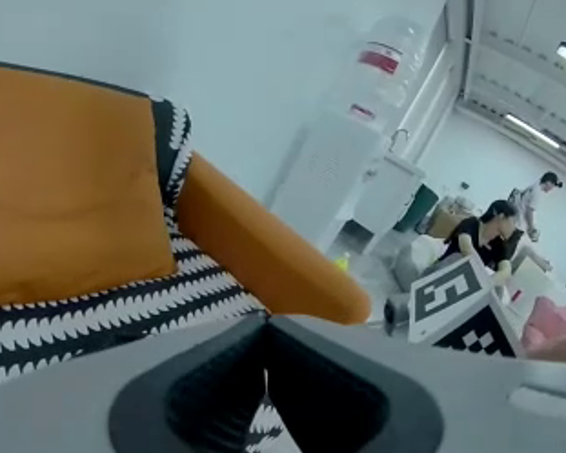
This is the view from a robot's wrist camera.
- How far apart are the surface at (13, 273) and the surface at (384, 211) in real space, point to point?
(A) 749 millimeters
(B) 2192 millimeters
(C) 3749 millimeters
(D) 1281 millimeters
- B
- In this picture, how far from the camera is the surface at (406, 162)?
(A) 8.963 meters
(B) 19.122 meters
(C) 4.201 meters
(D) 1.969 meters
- D
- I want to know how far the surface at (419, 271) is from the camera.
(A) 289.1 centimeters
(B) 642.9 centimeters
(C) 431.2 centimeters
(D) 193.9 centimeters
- D
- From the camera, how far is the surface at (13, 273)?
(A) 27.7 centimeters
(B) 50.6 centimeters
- A
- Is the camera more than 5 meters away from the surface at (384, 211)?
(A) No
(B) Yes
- A
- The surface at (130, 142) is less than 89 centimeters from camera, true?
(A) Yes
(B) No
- A
